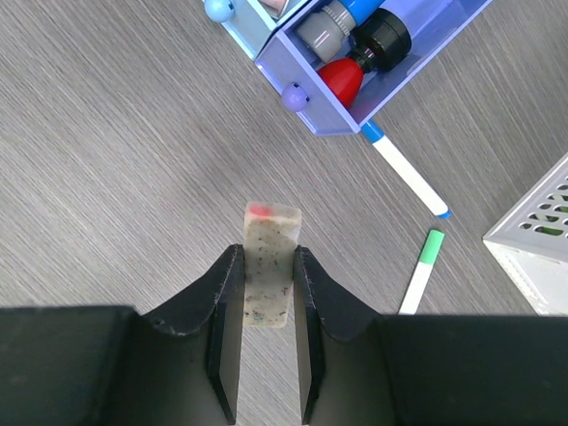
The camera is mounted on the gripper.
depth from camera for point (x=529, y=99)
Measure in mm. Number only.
337

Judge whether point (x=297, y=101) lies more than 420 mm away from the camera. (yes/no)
No.

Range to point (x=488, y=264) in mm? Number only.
353

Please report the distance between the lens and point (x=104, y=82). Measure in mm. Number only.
261

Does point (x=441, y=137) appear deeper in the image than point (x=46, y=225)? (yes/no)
Yes.

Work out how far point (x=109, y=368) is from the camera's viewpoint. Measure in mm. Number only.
38

